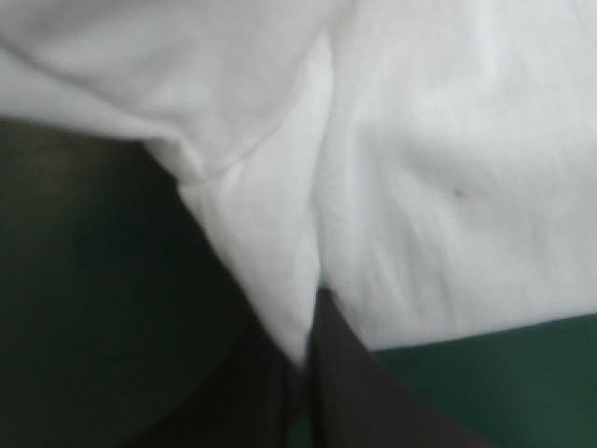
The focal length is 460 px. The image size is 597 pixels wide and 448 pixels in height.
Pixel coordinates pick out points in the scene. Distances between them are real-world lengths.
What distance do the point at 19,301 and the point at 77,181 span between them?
0.101 ft

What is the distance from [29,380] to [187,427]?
68 mm

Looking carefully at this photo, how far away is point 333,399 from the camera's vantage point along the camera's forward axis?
7.0 cm

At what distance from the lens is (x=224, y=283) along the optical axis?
10.3 centimetres

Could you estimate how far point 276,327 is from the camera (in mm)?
95

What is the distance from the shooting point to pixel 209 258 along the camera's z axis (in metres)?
0.101

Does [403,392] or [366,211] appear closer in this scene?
[403,392]

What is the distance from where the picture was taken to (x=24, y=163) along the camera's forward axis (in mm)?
92

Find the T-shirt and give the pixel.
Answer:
(280,280)

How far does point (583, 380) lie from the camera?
12.7 cm

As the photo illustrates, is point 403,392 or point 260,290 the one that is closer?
point 403,392

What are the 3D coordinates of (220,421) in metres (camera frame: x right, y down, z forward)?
(-0.010, 0.030, 0.064)

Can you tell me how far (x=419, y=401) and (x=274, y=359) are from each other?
2.6 cm

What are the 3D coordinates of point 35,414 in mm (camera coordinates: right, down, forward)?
(-63, 52, 113)

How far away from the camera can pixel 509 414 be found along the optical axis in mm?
128

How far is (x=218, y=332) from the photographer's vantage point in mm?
108

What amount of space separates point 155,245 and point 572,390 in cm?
11.8

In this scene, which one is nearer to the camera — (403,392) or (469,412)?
(403,392)
